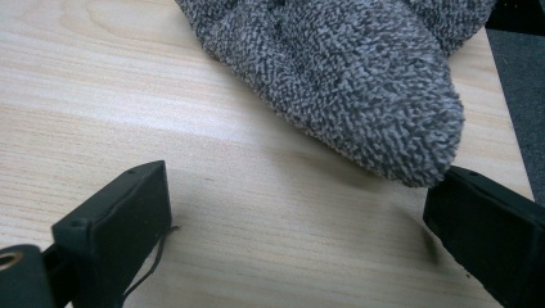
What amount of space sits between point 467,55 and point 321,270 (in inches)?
5.20

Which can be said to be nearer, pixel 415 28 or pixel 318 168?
pixel 415 28

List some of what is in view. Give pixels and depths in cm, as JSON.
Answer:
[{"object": "cloth", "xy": [334, 71], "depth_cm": 8.3}]

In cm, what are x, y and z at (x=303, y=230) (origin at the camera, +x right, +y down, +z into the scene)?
(1.1, 2.7, 9.8)

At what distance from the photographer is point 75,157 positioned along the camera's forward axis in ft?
0.356

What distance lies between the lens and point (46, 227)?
9.5 centimetres

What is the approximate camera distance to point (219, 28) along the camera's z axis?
4.61 inches

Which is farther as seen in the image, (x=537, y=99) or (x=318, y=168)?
(x=537, y=99)

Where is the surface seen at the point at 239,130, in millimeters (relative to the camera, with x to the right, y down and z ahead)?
(-13, -10, 117)

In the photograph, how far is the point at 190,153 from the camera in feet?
0.363

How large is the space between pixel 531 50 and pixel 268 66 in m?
1.459

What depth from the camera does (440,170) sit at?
0.073 meters

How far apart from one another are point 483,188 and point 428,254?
1.44 inches

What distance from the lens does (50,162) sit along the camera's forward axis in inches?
4.22

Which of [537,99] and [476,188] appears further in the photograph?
[537,99]

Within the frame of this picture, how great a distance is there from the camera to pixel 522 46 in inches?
42.93

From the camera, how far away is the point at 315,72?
0.089 meters

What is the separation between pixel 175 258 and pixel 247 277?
2.5cm
